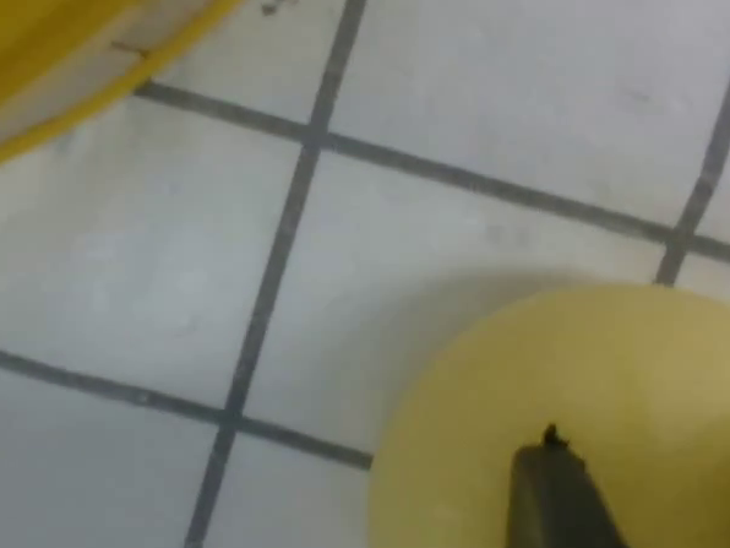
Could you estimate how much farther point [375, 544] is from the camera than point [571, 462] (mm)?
28
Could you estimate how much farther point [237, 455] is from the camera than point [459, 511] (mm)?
27
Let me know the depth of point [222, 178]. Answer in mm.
147
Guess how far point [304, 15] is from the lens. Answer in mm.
145
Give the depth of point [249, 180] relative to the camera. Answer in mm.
148
